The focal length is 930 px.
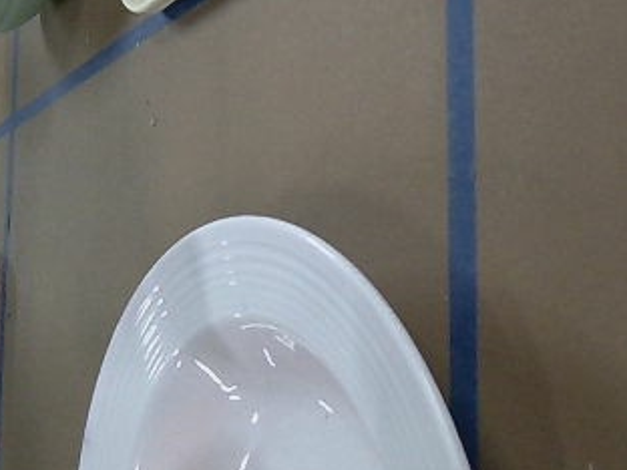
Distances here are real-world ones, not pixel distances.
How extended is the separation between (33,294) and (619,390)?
15.63 inches

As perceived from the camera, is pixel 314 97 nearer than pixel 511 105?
No

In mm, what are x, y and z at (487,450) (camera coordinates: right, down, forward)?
(43, 54, 231)

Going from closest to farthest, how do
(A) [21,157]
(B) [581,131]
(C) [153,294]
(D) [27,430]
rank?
(B) [581,131] < (C) [153,294] < (D) [27,430] < (A) [21,157]

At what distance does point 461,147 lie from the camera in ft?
0.814

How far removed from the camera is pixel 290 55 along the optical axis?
0.322 meters

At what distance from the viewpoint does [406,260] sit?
0.860ft

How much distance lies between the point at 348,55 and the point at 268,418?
0.387 feet

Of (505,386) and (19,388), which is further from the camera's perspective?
(19,388)

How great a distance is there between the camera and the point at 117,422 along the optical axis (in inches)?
13.23

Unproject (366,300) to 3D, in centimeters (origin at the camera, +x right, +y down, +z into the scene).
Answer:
(1.2, 1.5, 21.8)

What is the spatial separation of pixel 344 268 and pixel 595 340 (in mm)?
60

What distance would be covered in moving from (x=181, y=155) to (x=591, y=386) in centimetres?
22.2

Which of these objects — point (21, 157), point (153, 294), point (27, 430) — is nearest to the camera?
point (153, 294)

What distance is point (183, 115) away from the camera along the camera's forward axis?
0.386 m

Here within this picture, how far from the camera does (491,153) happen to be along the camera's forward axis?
0.784 feet

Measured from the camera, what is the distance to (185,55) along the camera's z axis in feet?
1.273

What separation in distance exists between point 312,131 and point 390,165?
44mm

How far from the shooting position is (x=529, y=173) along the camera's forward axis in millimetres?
228

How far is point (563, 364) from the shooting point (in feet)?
0.702

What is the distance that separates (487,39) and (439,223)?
0.050m

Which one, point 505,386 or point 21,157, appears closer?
point 505,386

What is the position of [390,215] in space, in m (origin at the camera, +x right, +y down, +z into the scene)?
(0.022, -0.006, 0.270)
